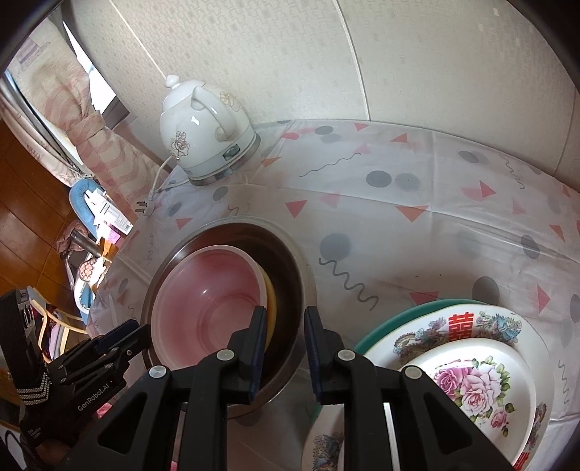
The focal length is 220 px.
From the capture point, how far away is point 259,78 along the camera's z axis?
305 mm

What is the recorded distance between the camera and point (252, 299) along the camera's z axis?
197mm

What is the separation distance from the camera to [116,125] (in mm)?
538

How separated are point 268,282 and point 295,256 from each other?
0.087 ft

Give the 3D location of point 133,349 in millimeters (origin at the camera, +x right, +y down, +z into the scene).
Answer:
(-132, 83, 148)

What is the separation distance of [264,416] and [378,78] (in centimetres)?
43.4

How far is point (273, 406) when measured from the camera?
0.156 meters

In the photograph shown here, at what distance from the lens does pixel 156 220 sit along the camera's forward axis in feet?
1.213

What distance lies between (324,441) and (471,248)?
20.3cm

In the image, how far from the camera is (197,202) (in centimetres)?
33.8

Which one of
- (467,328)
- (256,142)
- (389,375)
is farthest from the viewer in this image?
(256,142)

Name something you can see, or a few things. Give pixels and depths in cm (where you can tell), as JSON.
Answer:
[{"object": "white ceramic kettle", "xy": [203, 134], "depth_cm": 28.2}, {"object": "teal plate", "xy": [395, 319], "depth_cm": 14.9}, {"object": "rose plate", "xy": [471, 391]}, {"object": "dragon plate", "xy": [453, 326], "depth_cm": 11.2}, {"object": "steel bowl", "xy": [308, 268], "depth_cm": 15.4}, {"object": "yellow bowl", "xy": [271, 297], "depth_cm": 14.8}]

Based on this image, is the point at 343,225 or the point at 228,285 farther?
the point at 343,225

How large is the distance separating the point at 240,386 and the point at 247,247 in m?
0.137

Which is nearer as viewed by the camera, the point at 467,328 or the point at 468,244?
the point at 467,328

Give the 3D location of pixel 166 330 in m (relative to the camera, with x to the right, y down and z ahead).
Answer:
(-0.106, 0.069, 0.172)

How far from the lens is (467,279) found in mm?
146

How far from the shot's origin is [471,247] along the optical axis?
157 millimetres
